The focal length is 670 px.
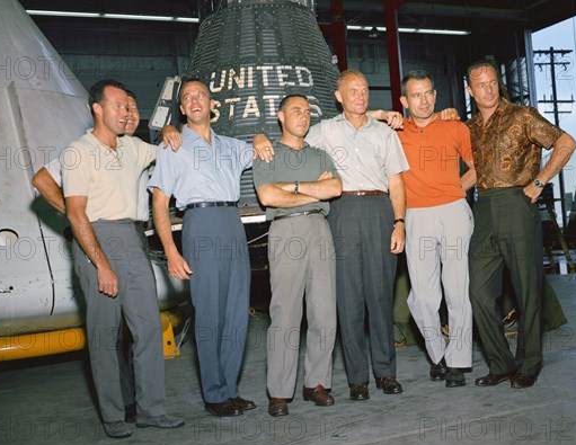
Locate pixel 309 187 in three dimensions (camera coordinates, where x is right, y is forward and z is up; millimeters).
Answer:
(103, 3187, 167)

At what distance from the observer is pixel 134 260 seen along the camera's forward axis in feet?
10.1

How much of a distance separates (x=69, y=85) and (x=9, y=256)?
61.2 inches

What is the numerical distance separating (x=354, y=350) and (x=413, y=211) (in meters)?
0.82

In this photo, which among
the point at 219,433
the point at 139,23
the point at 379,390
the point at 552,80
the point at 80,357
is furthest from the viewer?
the point at 552,80

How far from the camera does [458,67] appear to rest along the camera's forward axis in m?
20.6

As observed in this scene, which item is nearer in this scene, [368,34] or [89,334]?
[89,334]

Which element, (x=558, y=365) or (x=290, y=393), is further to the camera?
(x=558, y=365)

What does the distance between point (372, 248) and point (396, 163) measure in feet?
1.51

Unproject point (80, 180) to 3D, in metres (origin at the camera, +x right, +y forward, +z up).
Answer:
(-0.92, 2.97, 0.18)

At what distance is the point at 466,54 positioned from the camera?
20.5 metres

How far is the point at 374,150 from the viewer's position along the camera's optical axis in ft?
11.3

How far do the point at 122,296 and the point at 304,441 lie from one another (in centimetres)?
105

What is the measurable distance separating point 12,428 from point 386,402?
188 cm

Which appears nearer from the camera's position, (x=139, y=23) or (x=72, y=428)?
(x=72, y=428)

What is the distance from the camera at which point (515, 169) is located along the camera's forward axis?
348 centimetres

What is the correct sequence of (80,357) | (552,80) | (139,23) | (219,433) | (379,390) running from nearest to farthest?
(219,433), (379,390), (80,357), (139,23), (552,80)

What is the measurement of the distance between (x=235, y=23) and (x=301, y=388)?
2476mm

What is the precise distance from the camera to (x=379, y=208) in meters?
3.41

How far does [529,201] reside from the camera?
3.49 meters

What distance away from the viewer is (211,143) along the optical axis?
10.9ft

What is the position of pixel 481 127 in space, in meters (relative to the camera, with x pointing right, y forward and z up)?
(1.05, 3.59, 0.51)

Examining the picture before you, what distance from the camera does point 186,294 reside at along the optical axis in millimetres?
5179
